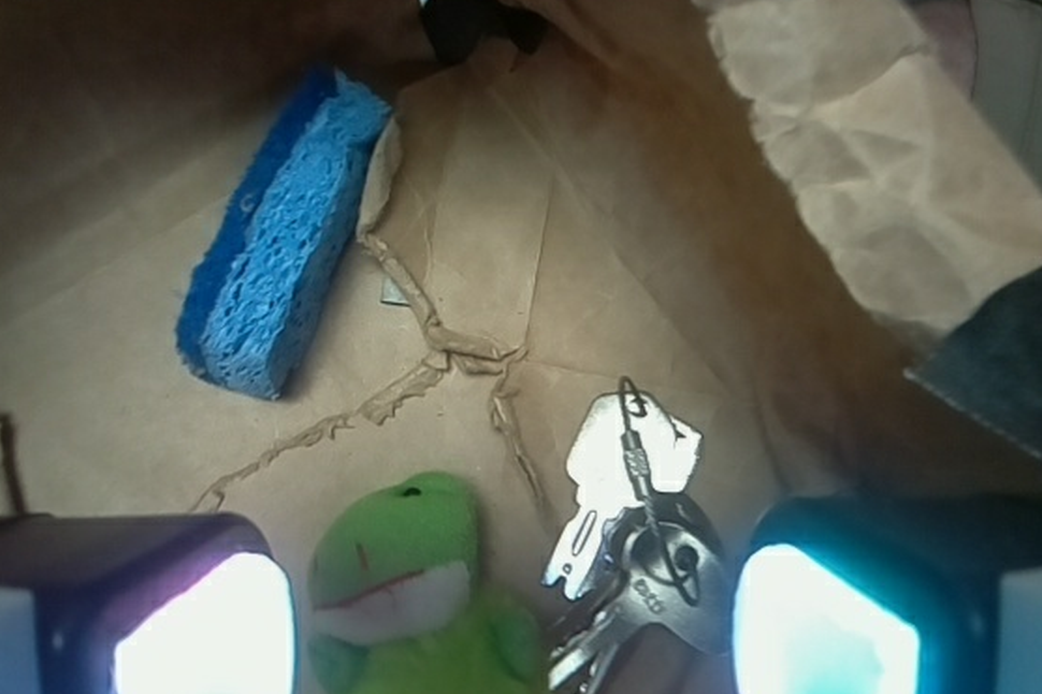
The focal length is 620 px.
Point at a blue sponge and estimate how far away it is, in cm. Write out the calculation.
Pixel: (279, 238)
Edge pixels: (221, 385), (344, 74)
Size in the image = sqrt((344 - 221)^2 + (385 - 74)^2) = 334 px
Physical size ≈ 7.3 cm
Distance from the camera = focal length * physical size / size in the image = 620 * 7.3 / 334 = 13.6 cm
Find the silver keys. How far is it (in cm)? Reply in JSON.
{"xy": [633, 535], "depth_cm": 14.8}
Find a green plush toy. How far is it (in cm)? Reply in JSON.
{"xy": [421, 631], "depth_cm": 11.4}
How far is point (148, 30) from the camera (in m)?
0.134
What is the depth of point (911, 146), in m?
0.063
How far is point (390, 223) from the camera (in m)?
0.152
